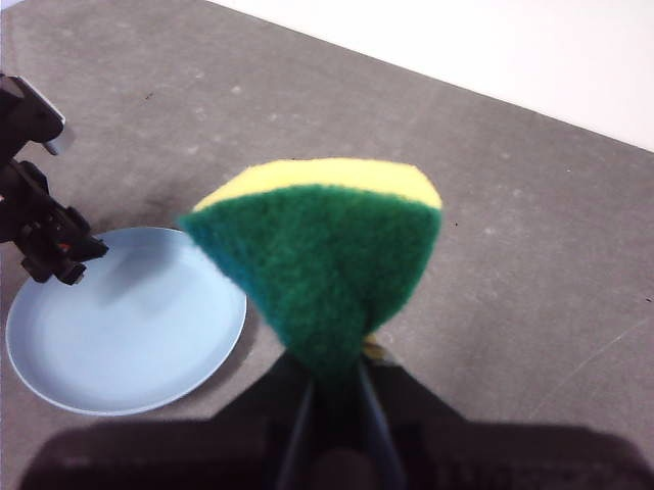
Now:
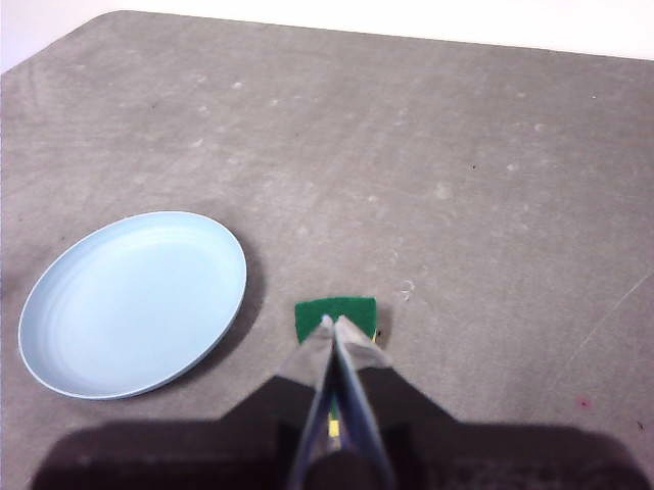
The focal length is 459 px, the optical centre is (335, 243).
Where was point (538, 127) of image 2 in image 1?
[516, 192]
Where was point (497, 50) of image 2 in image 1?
[488, 102]
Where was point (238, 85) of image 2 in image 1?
[237, 89]
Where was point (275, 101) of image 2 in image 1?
[274, 116]
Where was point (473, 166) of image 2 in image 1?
[456, 224]
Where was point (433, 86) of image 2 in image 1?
[427, 130]
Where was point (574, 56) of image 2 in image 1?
[556, 123]
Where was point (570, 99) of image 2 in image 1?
[547, 169]
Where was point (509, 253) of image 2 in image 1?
[479, 318]
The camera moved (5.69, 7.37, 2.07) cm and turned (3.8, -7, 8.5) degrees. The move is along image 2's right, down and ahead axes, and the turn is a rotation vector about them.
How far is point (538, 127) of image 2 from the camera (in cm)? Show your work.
Same point in image 1: (516, 192)
Lens distortion: small
Corrected for the turn = (516, 192) rotated by (-3.8, 7, -8.5) degrees = (575, 189)
Disparity in y = 189 - 127 = 62 px
Pixels from centre = 189 - 243 = -54 px
Depth = (focal length * move down - pixels from centre * move ahead) / disparity = (459 * 7.37 - (-54) * 2.07) / 62 = (3382.83 - (-111.78)) / 62 = 3494.61 / 62 = 56.4 cm
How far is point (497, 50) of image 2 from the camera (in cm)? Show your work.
Same point in image 1: (488, 102)
Lens distortion: small
Corrected for the turn = (488, 102) rotated by (-3.8, 7, -8.5) degrees = (528, 103)
Disparity in y = 103 - 50 = 53 px
Pixels from centre = 103 - 243 = -140 px
Depth = (focal length * move down - pixels from centre * move ahead) / disparity = (459 * 7.37 - (-140) * 2.07) / 53 = (3382.83 - (-289.8)) / 53 = 3672.63 / 53 = 69.3 cm
